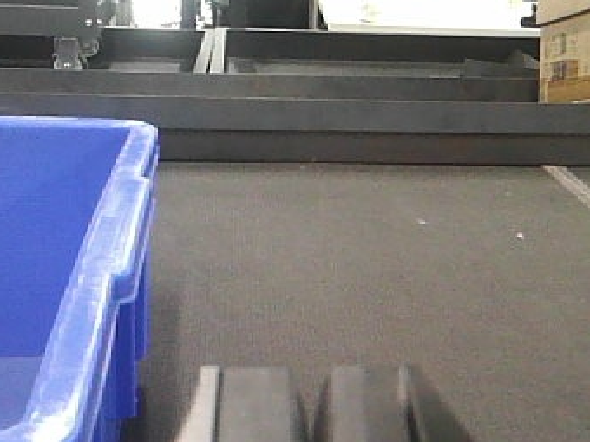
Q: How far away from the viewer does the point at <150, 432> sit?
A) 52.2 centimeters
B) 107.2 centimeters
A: A)
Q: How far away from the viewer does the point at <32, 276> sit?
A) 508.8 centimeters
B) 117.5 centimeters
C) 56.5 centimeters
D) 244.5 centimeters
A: C)
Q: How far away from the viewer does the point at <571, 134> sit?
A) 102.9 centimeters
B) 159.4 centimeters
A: A)
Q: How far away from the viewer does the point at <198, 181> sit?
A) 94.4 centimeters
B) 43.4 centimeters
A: A)
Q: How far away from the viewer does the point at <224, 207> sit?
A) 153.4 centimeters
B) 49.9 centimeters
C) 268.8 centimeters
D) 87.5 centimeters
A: D)
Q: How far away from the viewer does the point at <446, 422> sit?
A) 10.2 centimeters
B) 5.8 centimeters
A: A)
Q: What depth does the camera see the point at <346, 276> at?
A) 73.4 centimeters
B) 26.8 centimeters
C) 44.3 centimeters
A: A)
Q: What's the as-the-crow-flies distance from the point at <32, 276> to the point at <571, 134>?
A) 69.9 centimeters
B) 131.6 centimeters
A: A)
